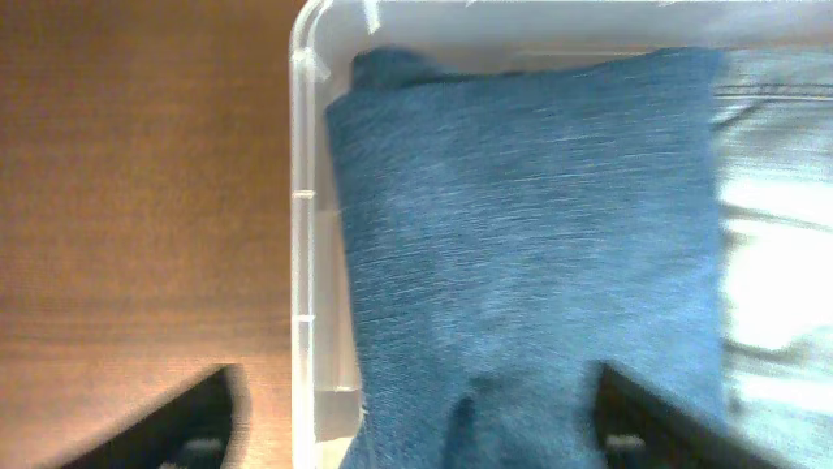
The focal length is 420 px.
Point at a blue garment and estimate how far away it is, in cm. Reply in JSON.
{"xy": [525, 180], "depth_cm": 18.6}
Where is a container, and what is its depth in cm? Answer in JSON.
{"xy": [487, 37], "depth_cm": 20.7}
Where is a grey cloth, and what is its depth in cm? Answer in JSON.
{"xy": [773, 86], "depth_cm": 20.0}
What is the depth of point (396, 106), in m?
0.183
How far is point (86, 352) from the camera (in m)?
0.312
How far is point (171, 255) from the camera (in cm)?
31.1
